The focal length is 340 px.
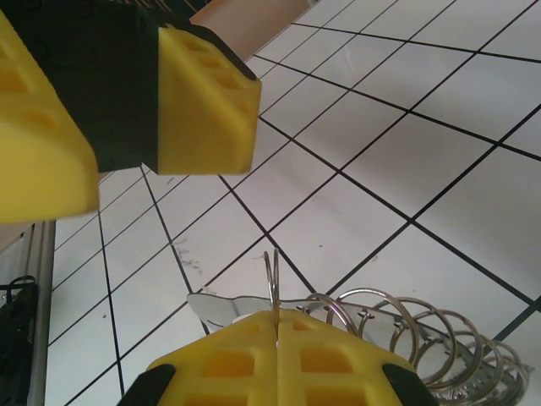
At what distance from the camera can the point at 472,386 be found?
0.19m

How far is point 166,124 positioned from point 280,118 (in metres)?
0.35

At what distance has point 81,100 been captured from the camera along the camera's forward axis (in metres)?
0.13

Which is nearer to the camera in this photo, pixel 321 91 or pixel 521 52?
pixel 521 52

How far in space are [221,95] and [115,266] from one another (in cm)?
40.8

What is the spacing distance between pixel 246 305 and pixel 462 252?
182 millimetres

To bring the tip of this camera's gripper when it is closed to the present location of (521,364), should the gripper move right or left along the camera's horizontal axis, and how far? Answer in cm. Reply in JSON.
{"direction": "right", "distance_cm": 14.1}

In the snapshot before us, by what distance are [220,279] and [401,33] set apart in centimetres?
40.1

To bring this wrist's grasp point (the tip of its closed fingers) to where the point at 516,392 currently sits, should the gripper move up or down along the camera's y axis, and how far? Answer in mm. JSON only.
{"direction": "down", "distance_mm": 68}

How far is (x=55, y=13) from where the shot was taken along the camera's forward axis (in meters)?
0.11

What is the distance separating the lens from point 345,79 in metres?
0.45

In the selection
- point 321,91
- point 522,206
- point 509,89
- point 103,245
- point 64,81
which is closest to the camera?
point 64,81

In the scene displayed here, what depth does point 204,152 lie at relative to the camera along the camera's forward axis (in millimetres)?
116

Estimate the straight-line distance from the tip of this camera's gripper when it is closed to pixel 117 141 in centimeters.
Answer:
10.8

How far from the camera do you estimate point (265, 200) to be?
1.244 feet

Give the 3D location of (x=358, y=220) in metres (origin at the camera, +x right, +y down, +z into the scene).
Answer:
(0.080, 0.013, 0.303)

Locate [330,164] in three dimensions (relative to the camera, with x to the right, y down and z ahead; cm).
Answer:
(6.5, -4.6, 36.4)

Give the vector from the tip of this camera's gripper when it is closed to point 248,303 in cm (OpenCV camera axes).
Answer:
(-2.2, 5.3, 21.0)

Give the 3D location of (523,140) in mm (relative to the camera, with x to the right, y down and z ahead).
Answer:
(208, -54, 271)

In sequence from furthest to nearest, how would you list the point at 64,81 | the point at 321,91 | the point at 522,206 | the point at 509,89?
the point at 321,91
the point at 509,89
the point at 522,206
the point at 64,81

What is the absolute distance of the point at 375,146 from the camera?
348 mm

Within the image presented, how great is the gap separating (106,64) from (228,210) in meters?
0.28

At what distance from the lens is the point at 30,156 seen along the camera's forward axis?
64mm

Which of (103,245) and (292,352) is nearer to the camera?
(292,352)

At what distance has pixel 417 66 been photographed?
1.292ft

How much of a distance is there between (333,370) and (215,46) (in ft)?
0.38

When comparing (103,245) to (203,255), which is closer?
(203,255)
